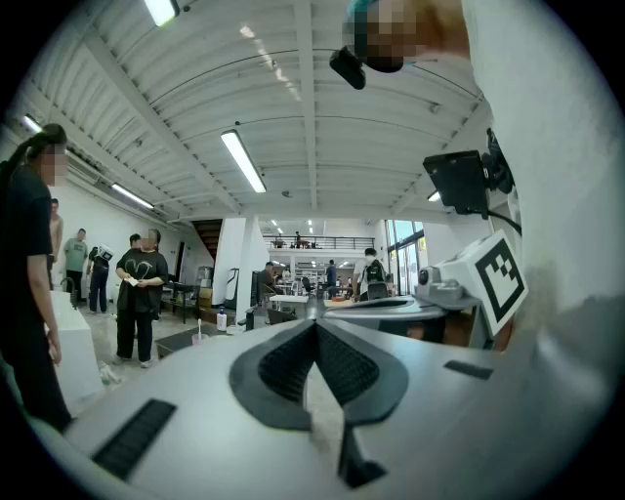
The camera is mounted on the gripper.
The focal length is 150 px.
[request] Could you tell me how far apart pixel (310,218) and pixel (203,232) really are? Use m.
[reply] approx. 2.978 meters
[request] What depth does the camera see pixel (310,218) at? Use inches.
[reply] approx. 116.7 inches
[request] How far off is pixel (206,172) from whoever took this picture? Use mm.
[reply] approx. 1912 millimeters
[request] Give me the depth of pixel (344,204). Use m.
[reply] approx. 2.946 meters
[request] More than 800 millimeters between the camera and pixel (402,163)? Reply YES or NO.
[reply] YES
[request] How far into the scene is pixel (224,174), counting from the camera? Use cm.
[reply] approx. 204.1 centimeters
